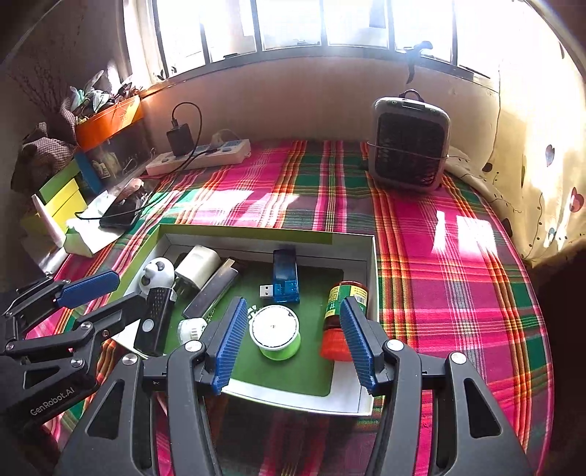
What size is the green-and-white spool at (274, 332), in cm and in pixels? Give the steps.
Real size ~ 3.3 cm
Endpoints: (250, 336), (299, 329)
Size in pixels = sqrt((299 - 250)**2 + (336 - 329)**2) = 49 px
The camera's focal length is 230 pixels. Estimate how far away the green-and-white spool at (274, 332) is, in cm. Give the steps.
Distance from the camera = focal length * real size / size in pixels = 230 * 3.3 / 49 = 15.5 cm
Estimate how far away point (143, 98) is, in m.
0.451
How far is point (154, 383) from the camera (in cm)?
6.2
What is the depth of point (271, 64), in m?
0.368
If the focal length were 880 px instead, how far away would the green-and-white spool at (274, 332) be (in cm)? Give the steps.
Distance from the camera = focal length * real size / size in pixels = 880 * 3.3 / 49 = 59.3 cm
